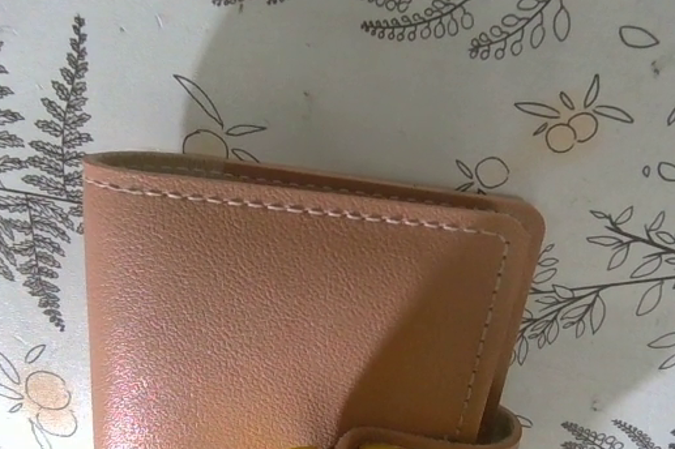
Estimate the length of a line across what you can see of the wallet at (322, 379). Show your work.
Real span ~ 7.4 cm
Opposite edges: (92, 353), (499, 399)
Span in pixels = sqrt((499 - 92)**2 + (399 - 353)**2) = 410 px
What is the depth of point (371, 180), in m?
0.091
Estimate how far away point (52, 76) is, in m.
0.092
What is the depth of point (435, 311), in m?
0.081
